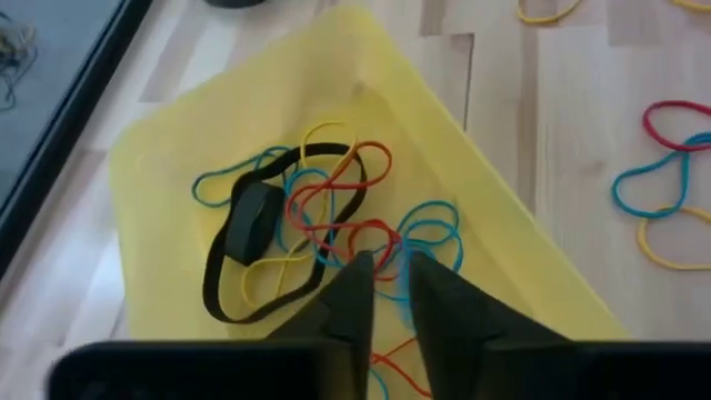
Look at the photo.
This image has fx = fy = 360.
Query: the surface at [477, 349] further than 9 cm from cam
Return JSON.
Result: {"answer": false}
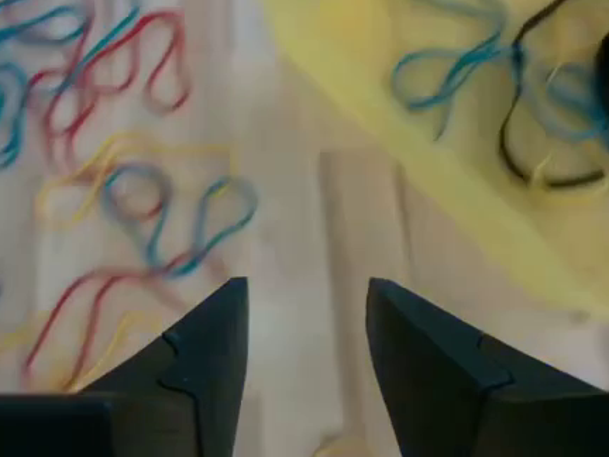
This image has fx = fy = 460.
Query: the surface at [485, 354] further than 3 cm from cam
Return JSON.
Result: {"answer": true}
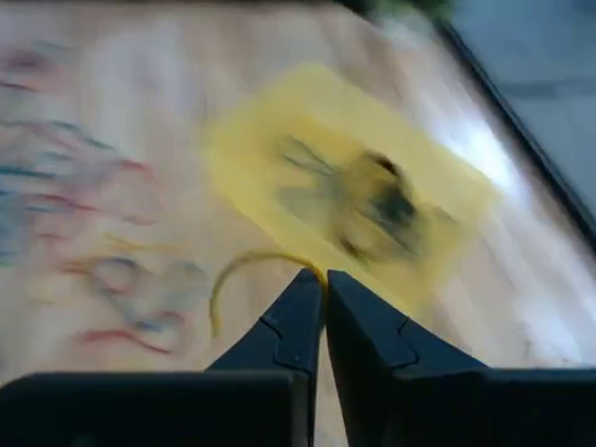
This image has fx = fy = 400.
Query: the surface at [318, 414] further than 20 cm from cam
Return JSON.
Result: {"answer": true}
